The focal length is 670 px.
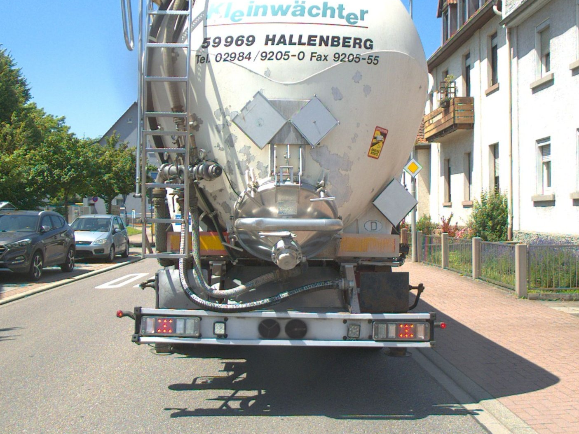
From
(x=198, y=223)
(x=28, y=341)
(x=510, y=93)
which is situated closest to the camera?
(x=198, y=223)

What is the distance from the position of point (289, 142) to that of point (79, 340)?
4700 mm

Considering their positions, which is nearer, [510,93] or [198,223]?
[198,223]

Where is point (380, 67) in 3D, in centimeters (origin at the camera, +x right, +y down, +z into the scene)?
(73, -113, 531)

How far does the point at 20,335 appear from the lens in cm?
896

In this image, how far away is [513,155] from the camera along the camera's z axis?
19.9 meters

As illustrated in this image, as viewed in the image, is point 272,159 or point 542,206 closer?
point 272,159

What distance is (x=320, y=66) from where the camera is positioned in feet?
16.9

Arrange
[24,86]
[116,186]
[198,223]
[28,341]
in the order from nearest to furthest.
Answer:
[198,223] → [28,341] → [116,186] → [24,86]

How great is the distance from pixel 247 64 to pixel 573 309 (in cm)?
753

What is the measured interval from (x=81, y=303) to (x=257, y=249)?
7836 millimetres

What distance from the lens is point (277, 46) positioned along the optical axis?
5.18 metres

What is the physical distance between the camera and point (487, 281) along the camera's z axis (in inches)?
537

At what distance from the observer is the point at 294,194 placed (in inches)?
198

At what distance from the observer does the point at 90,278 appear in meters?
17.8

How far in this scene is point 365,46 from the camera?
522 cm

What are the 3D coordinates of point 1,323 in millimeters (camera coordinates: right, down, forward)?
(-4345, 1538, 9994)

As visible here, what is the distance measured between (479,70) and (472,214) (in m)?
5.23

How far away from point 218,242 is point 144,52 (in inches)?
64.8

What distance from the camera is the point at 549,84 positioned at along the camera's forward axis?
17417 mm

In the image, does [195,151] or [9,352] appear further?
[9,352]

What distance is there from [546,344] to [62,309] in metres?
7.91

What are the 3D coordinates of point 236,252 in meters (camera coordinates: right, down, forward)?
(-0.46, 0.30, 5.80)
